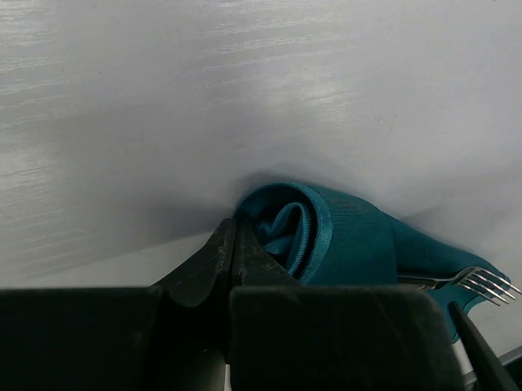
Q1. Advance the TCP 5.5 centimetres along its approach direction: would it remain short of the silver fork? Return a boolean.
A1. false

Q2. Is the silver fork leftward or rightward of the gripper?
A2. right

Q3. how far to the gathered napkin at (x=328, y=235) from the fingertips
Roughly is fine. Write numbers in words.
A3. four centimetres

